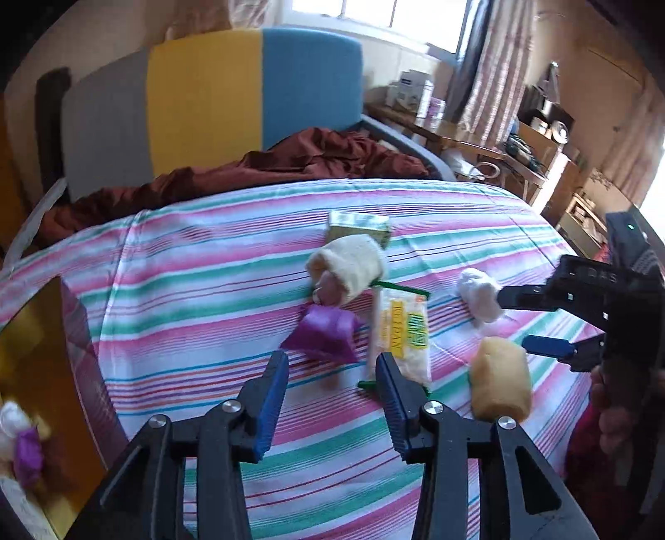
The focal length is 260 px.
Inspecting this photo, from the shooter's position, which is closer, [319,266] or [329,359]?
[329,359]

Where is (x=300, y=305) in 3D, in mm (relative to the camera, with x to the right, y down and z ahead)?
(-27, 14, 230)

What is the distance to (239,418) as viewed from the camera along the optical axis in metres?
0.071

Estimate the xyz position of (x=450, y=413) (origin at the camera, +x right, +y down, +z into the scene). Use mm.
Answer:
(40, 41, 71)

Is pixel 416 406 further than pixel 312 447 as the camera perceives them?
No

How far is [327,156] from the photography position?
52.5cm

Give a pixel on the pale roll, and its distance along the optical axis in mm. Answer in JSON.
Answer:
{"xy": [347, 267], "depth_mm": 214}

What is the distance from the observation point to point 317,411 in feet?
0.557

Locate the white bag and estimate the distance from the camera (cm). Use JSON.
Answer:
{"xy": [478, 296], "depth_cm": 23.9}

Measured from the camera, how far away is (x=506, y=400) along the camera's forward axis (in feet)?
0.490

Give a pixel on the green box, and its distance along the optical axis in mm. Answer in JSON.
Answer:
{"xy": [360, 226], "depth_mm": 273}

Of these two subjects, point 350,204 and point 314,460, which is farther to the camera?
point 350,204

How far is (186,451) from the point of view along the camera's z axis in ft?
0.197

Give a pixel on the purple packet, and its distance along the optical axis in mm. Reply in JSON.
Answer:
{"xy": [326, 335], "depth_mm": 176}

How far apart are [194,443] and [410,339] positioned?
17.2cm

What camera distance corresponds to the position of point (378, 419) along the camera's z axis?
0.171 m

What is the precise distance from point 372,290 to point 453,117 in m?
1.589

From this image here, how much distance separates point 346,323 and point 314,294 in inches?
2.34

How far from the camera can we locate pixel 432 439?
0.065m

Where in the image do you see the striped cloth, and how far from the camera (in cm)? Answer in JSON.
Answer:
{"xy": [187, 266], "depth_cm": 23.8}

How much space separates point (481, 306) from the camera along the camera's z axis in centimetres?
23.7

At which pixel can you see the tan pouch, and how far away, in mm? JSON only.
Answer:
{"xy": [501, 382], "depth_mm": 160}

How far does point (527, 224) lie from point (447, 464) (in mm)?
612
